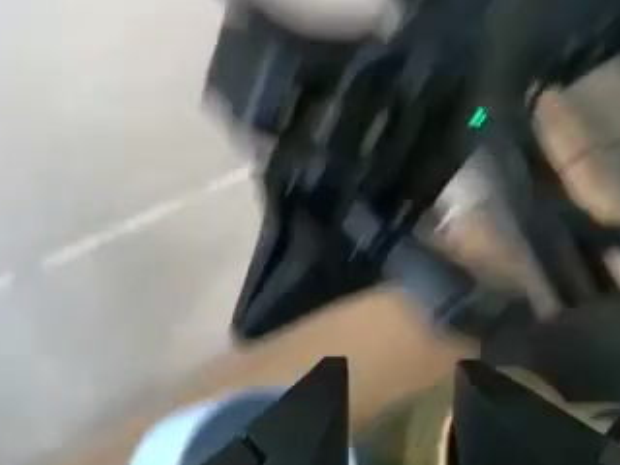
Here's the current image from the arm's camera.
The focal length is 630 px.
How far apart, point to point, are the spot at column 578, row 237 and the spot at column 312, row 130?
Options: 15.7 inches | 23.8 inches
15.7 inches
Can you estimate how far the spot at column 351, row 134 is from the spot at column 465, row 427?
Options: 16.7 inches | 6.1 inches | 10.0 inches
6.1 inches
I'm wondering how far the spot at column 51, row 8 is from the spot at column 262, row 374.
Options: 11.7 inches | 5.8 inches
11.7 inches
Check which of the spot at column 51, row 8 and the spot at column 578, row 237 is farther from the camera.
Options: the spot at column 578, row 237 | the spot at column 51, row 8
the spot at column 578, row 237
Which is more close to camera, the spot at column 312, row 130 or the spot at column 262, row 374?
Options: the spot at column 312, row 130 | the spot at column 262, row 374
the spot at column 312, row 130
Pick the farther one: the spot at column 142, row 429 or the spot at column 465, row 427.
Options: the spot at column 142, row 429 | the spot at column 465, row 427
the spot at column 142, row 429
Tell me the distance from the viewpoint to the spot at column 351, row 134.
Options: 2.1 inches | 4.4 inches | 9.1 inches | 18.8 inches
9.1 inches
